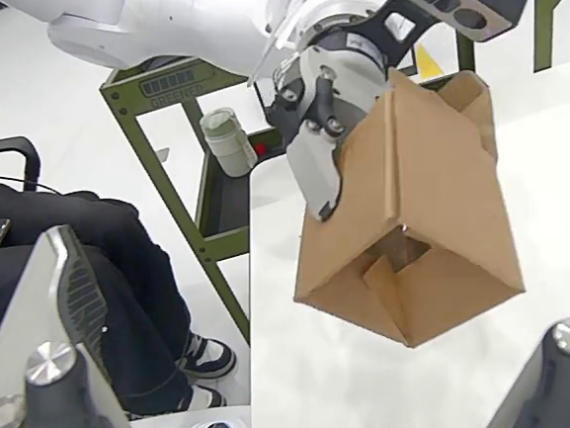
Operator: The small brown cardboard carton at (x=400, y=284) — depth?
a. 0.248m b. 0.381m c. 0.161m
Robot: a
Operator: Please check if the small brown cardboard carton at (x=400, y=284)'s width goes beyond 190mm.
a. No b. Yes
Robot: a
